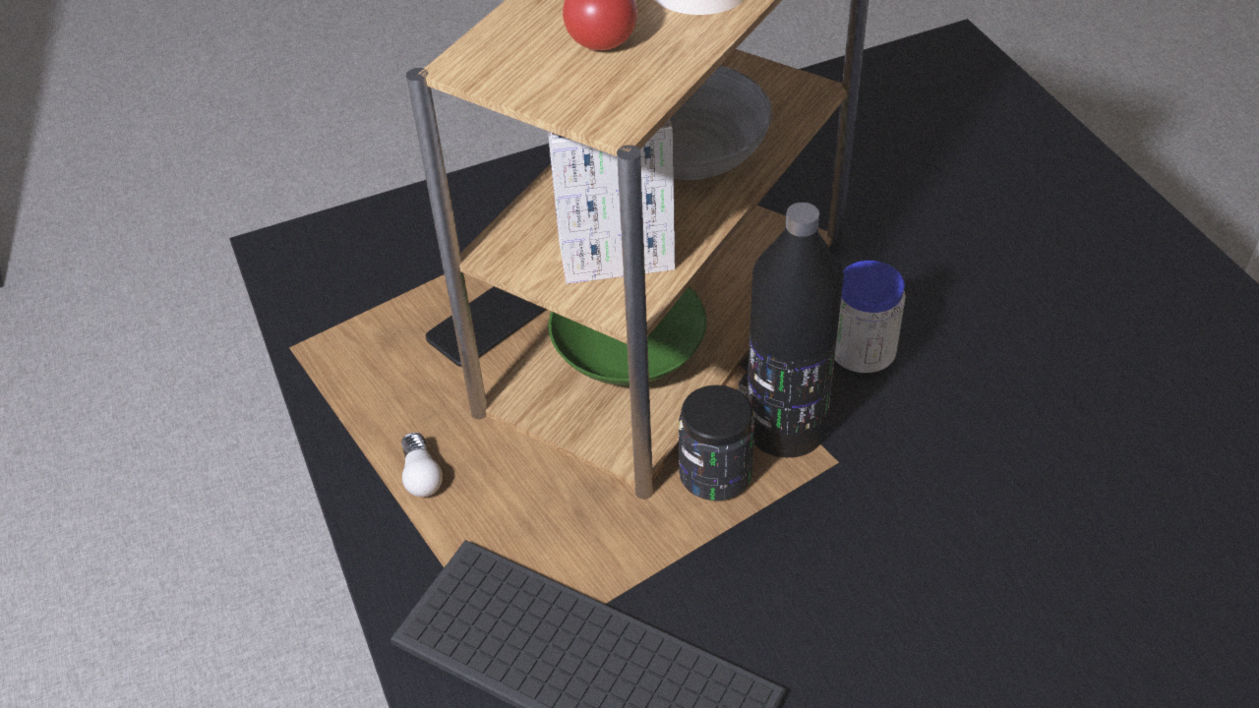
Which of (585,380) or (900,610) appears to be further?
(585,380)

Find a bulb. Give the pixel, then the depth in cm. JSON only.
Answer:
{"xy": [419, 467], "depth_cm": 139.0}

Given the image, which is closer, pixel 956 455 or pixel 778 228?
pixel 956 455

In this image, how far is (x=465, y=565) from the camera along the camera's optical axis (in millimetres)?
1334

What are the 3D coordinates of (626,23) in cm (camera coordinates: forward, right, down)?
(113.7, -0.3, -28.2)

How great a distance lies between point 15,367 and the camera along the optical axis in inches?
101.47

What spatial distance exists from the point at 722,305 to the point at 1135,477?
1.624ft

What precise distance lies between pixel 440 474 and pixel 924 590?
1.669ft

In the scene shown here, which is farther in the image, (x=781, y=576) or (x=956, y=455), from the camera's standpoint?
(x=956, y=455)

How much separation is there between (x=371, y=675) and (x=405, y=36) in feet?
5.769

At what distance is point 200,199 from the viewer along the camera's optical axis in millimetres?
2897

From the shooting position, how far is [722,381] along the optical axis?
149.9cm

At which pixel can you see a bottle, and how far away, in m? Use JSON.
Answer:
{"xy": [794, 336], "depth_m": 1.293}

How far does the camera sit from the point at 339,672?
210.5 centimetres

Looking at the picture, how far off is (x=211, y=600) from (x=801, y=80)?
133.7cm

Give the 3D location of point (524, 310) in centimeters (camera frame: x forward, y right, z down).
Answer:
(158.7, -12.5, -5.2)

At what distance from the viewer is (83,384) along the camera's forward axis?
2540 mm

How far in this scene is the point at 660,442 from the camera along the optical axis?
56.81 inches

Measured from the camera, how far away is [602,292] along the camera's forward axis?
1.283m
